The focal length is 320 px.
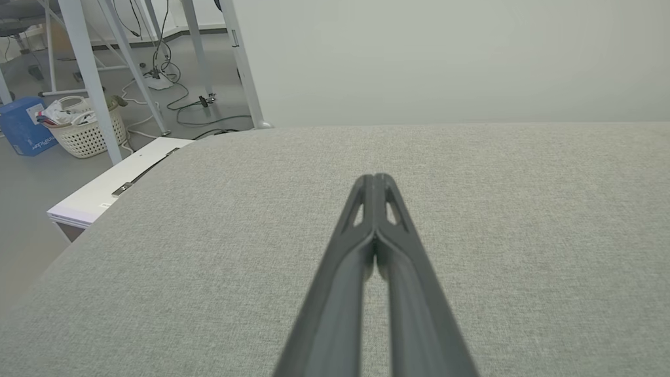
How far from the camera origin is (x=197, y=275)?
28.6cm

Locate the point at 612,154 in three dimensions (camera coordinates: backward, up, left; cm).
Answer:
(-33.5, 3.9, -32.1)

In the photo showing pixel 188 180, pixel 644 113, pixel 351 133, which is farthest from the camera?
pixel 644 113

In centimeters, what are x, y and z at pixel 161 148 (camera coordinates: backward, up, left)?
(-92.1, 11.3, 48.4)

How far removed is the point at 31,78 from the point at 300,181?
120.02 inches

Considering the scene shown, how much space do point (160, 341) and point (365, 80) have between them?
1.877 feet

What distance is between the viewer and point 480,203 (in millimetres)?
296

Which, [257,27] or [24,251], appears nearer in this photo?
[257,27]

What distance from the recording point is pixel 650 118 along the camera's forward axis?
569 mm

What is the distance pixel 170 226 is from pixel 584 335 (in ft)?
1.199

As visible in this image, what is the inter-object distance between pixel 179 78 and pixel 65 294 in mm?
1972

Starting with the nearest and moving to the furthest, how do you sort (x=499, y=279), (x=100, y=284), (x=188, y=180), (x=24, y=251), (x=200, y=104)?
1. (x=499, y=279)
2. (x=100, y=284)
3. (x=188, y=180)
4. (x=24, y=251)
5. (x=200, y=104)

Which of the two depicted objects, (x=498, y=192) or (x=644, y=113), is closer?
(x=498, y=192)

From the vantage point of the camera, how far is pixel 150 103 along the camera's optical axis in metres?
1.323

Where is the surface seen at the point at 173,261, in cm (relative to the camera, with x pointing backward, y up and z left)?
(-30.3, -6.5, 14.4)

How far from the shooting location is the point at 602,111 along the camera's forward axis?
1.923 feet

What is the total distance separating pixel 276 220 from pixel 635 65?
0.696 m

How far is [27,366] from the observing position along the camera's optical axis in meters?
0.243

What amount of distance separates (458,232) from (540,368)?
0.112 metres

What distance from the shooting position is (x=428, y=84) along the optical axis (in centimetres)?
63.6

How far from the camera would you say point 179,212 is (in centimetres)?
36.0

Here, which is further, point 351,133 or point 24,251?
point 24,251

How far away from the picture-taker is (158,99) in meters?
1.761
